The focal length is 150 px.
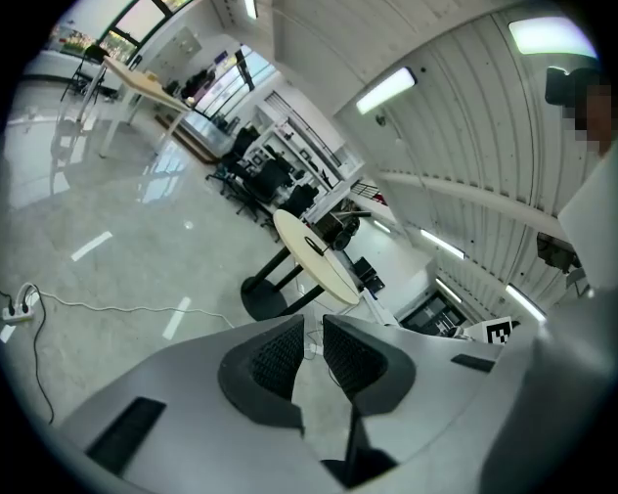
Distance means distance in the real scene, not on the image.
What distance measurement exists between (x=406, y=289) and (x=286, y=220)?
17.132ft

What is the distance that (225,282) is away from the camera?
114.7 centimetres

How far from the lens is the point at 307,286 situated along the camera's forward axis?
2334mm

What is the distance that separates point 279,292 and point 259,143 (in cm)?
277.4

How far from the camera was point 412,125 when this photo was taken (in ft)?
4.969

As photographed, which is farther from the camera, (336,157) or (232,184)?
(336,157)

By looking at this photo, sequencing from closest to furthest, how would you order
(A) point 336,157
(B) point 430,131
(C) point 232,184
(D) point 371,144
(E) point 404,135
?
(B) point 430,131, (E) point 404,135, (C) point 232,184, (D) point 371,144, (A) point 336,157

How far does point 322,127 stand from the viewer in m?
6.822

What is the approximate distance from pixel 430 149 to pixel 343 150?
8.214m

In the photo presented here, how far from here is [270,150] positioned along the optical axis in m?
2.685

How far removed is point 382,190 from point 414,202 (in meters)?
0.966

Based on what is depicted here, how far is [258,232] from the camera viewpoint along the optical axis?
2340mm

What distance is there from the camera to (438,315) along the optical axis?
4617 millimetres

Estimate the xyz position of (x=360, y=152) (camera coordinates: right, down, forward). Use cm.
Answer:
(127.0, -236.0, 316.5)

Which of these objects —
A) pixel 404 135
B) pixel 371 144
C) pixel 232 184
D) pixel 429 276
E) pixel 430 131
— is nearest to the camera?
pixel 430 131

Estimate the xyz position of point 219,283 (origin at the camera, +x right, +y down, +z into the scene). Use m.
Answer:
(-0.735, 0.299, 1.092)

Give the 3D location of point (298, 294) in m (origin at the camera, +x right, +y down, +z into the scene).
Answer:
(-0.140, 0.654, 1.952)

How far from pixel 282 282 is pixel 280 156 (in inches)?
89.74

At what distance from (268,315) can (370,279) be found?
485.4 centimetres

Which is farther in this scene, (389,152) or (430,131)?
(389,152)

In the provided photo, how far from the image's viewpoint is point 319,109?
2.616 metres

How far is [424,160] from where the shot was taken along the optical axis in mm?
1859
